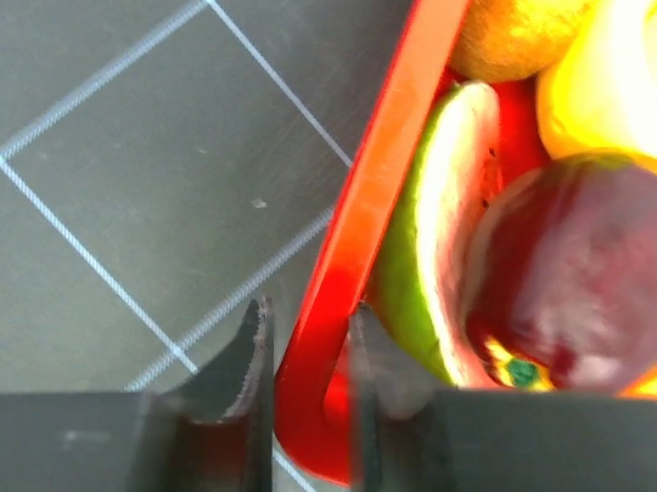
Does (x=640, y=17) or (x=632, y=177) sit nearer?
(x=632, y=177)

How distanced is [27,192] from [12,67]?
5.0 centimetres

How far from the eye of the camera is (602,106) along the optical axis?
17.0cm

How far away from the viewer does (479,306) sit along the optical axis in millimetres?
145

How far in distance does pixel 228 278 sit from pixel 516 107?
0.140 m

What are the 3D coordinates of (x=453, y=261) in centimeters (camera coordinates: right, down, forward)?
(4.0, 0.5, 15.5)

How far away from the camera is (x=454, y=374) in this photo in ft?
0.456

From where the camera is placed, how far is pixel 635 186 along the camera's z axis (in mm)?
140

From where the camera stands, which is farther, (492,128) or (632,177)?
(492,128)

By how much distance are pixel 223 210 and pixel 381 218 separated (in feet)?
0.299

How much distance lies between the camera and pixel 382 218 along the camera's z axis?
0.130 metres

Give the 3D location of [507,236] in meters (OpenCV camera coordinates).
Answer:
(0.055, -0.003, 0.148)

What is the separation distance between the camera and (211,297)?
0.647 ft

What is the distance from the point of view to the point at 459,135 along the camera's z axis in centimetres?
15.7

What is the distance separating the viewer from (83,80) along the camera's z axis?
19.3 cm

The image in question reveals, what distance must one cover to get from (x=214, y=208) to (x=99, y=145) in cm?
5.2

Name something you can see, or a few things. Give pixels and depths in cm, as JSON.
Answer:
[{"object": "dark red fruit", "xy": [590, 269], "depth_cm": 13.4}]

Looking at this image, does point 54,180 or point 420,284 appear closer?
point 420,284
